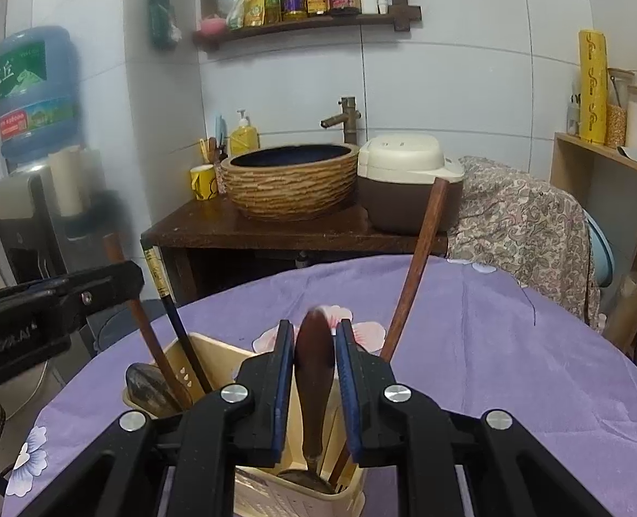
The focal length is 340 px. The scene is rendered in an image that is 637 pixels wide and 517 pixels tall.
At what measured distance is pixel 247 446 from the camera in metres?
0.062

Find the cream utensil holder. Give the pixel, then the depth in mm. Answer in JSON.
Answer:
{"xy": [298, 508], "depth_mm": 140}

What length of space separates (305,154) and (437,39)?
23.24 inches

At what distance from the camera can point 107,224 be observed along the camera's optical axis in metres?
0.870

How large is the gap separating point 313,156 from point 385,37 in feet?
1.560

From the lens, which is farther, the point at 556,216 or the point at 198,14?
the point at 198,14

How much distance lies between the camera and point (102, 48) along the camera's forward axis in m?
0.655

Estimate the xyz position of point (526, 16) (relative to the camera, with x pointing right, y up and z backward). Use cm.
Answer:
(71.2, 80.6, -73.6)

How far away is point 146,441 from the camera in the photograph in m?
0.058

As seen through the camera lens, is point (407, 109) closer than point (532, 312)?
No

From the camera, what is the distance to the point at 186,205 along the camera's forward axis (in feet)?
3.362

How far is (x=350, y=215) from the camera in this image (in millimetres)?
813

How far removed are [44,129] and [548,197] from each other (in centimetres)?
126.7

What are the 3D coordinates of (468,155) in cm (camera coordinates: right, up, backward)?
(51.4, 34.9, -102.4)

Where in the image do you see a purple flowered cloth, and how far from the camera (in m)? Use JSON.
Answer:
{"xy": [505, 356], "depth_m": 0.353}

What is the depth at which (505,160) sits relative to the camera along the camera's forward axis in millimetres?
1003

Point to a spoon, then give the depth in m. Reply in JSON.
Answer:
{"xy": [314, 383], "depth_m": 0.115}

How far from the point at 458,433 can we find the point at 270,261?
1.149m

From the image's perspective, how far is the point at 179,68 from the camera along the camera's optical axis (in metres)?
0.917

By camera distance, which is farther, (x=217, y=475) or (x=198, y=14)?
(x=198, y=14)

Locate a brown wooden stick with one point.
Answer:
[415,274]
